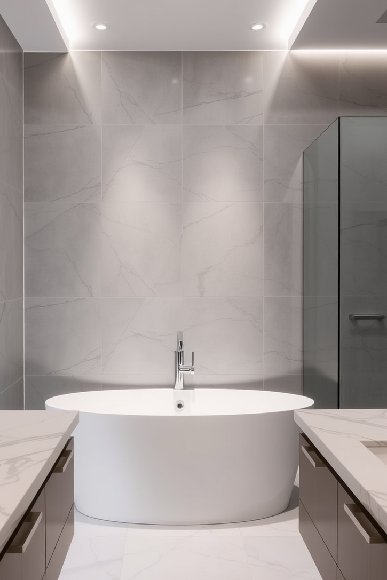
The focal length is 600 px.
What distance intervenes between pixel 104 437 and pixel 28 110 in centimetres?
217

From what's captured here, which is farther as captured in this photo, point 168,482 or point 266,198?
point 266,198

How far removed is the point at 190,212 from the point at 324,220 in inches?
34.9

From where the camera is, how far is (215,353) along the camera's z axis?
153 inches

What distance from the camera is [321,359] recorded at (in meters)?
3.48

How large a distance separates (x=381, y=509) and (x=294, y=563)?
1.69 meters

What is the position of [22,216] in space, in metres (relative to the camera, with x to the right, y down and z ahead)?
(-1.09, -0.46, 3.79)

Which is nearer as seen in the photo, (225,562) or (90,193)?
(225,562)

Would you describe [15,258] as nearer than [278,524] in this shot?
No

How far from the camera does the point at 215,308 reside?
3.88 metres

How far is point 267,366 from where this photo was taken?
3.89 meters

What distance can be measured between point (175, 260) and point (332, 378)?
4.13ft

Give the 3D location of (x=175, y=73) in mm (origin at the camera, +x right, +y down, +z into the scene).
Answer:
(-114, -1387, 3853)

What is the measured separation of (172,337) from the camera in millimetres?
3863

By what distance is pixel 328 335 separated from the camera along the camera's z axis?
3333mm

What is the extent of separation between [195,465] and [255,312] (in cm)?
126

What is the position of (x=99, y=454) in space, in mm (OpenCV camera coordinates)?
(-467, 820, 2955)

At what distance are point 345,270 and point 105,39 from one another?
6.63 ft

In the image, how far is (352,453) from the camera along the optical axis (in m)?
1.43

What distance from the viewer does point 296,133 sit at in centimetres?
389

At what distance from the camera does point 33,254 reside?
3820mm
